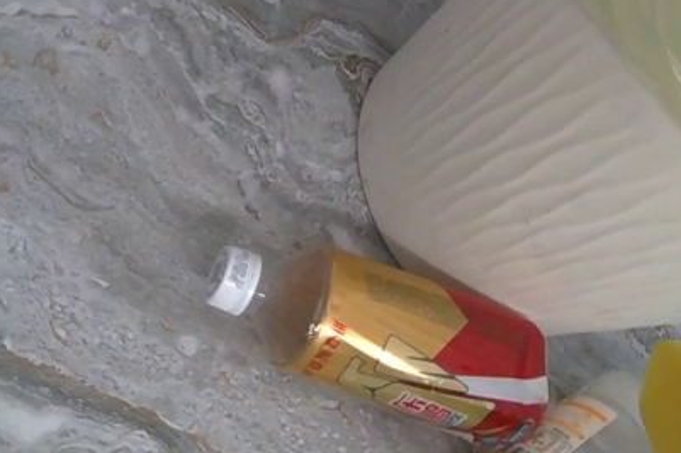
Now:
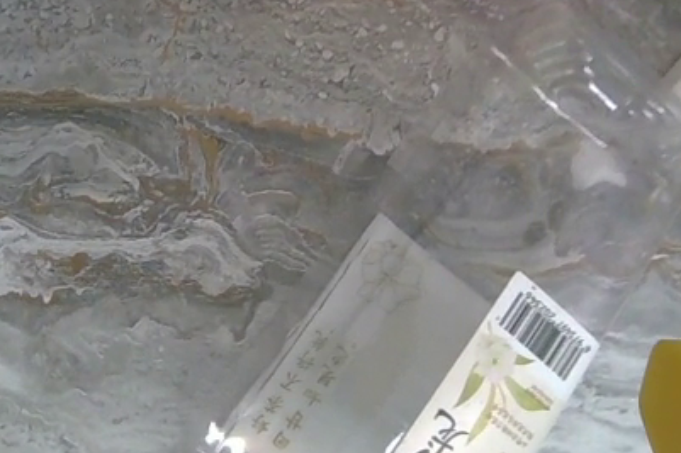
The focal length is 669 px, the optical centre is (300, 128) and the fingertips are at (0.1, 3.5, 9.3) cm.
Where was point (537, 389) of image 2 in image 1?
out of view
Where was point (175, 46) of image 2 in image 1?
[219, 405]
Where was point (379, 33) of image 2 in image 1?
[334, 438]
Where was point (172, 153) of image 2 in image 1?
out of view
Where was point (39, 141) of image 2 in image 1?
[123, 437]
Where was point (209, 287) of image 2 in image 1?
out of view
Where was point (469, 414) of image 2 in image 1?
out of view
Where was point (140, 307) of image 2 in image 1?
out of view
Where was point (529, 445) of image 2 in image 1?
out of view
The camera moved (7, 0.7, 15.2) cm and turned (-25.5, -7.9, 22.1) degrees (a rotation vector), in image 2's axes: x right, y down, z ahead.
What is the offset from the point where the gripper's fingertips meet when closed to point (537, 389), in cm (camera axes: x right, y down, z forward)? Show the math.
Match in image 1: out of view, so can't triangulate
Estimated depth: about 16.4 cm
Right of the camera = (x - centre x) * depth / focal length = (537 - 300) * 16.4 / 669 = 5.8 cm
Down from the camera = (y - centre y) * depth / focal length = (389 - 128) * 16.4 / 669 = 6.4 cm
Offset = (right, down, depth) - fingertips = (5.8, 6.4, 16.4) - (0.1, 3.5, 9.3) = (5.7, 2.9, 7.1) cm
Would the fingertips close on that exact spot? no
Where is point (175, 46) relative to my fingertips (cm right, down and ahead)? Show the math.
Match in image 1: (219, 405)
Lens distortion: small
Corrected for the turn = (219, 405) rotated by (25.5, 7.9, -22.1) degrees = (360, 91)
Parallax in x = 360 - 175 = 185 px
Pixels from centre = 360 - 300 = 60 px
Depth = (focal length * move right - pixels from centre * move ahead) / parallax = (669 * 7 - 60 * 15.2) / 185 = (4683 - 912) / 185 = 3771 / 185 = 20.4 cm
Right of the camera = (x - centre x) * depth / focal length = (175 - 300) * 20.4 / 669 = -3.8 cm
Down from the camera = (y - centre y) * depth / focal length = (46 - 128) * 20.4 / 669 = -2.5 cm
Offset = (right, down, depth) - fingertips = (-3.8, -2.5, 20.4) - (0.1, 3.5, 9.3) = (-3.9, -6.0, 11.1) cm
Would the fingertips close on that exact spot? no
